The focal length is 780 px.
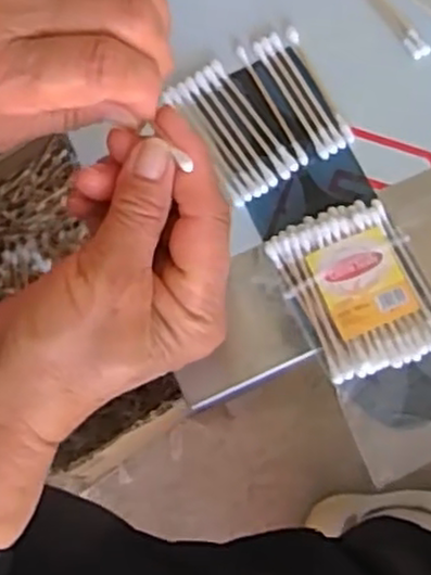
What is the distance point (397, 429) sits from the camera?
1.157ft

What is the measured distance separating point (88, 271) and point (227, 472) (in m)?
0.566

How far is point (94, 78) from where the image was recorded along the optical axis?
0.247 m

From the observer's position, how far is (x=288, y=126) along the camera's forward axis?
388 mm

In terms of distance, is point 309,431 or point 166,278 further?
point 309,431

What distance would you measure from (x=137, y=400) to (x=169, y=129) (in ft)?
1.721

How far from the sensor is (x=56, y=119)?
0.935 ft

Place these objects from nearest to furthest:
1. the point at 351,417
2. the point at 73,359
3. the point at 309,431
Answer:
the point at 73,359 < the point at 351,417 < the point at 309,431

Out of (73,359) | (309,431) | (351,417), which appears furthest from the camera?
(309,431)

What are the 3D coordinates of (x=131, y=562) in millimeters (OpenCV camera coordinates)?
(-36, 119, 348)

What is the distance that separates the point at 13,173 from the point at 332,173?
1.772 ft

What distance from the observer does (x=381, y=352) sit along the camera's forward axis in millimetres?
353

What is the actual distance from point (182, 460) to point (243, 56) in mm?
500

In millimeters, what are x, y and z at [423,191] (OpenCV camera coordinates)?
(102, -47, 375)

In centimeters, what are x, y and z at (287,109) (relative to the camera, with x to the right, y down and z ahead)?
(3.6, -9.1, 38.9)

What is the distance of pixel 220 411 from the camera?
2.650ft

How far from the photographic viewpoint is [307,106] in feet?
1.273

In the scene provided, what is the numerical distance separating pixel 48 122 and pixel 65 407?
0.104 meters

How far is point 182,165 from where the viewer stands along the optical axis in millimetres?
277

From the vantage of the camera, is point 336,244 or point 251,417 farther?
point 251,417

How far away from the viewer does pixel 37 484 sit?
10.91 inches

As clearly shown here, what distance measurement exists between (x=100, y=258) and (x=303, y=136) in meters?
0.156
